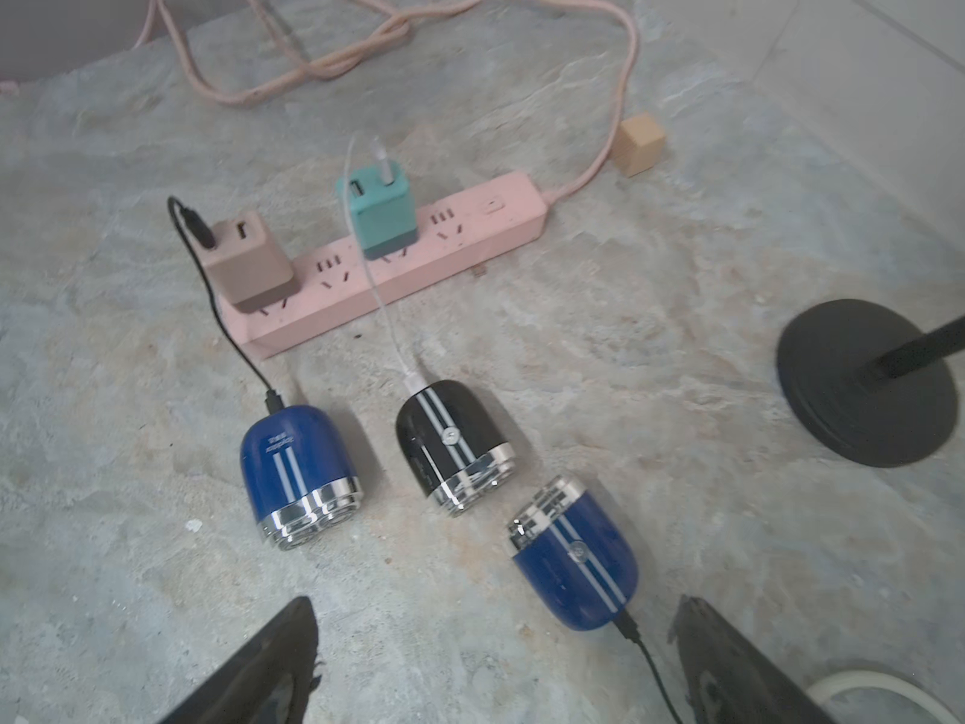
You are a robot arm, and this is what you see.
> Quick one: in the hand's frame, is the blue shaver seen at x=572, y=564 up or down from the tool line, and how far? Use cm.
Down 8.7 centimetres.
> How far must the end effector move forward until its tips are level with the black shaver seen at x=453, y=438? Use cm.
13.4 centimetres.
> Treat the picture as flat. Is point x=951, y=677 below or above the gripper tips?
Below.
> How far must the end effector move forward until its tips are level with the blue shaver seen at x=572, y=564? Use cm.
9.0 centimetres.
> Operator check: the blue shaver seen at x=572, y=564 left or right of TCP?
Right.
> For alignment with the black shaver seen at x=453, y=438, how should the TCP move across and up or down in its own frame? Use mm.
Left 25 millimetres, down 43 millimetres.
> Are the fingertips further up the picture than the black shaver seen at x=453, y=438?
No.
